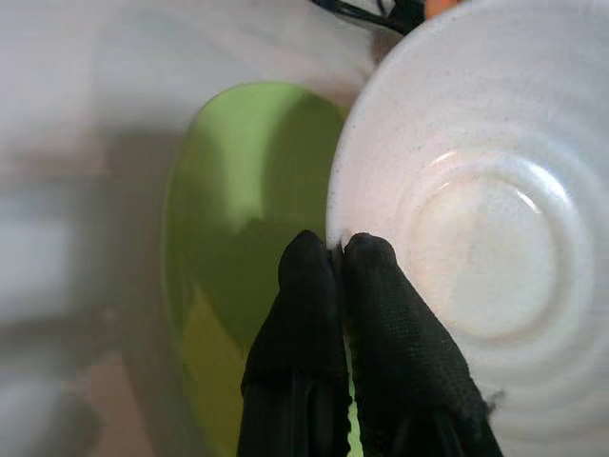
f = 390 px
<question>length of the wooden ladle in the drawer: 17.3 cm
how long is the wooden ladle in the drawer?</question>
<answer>17.3 cm</answer>
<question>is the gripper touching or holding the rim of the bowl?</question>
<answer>yes, its dark fingertips are right at the bowl's rim.</answer>
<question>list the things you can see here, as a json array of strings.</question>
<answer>["white bowl", "green plate", "black gripper fingers", "black cable", "pale tabletop"]</answer>
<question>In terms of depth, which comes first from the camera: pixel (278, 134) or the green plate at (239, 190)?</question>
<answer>The green plate at (239, 190).</answer>
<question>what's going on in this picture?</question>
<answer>a gripper with black fingers is at the edge of a whitish ridged bowl, with a green plate-like object below it on a pale surface.</answer>
